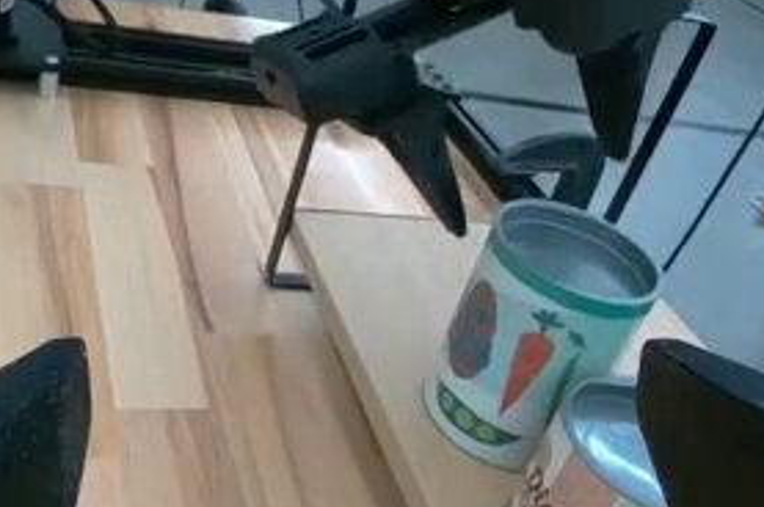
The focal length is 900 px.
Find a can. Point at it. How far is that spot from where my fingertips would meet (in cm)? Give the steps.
Where the fingertips would meet: pixel (381, 369), depth ≈ 10.9 cm
Can: pixel (561, 285), depth ≈ 29.6 cm
Forward = object depth - fingertip depth = 29.6 - 10.9 = 18.7 cm
Right of the fingertips ≈ 7.8 cm
Down from the fingertips ≈ 0.4 cm
Straight-line distance = sqrt(forward^2 + right^2 + down^2) = sqrt(18.7^2 + 7.8^2 + 0.4^2) = 20.3 cm
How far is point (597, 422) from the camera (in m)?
0.289
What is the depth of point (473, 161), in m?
0.674
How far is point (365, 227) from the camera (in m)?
0.469
